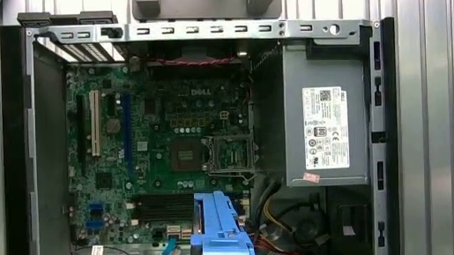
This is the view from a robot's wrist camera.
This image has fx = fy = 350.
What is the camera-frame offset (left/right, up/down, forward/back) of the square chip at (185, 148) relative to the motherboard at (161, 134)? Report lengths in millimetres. right 32, down 19 and back 0
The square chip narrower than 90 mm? yes
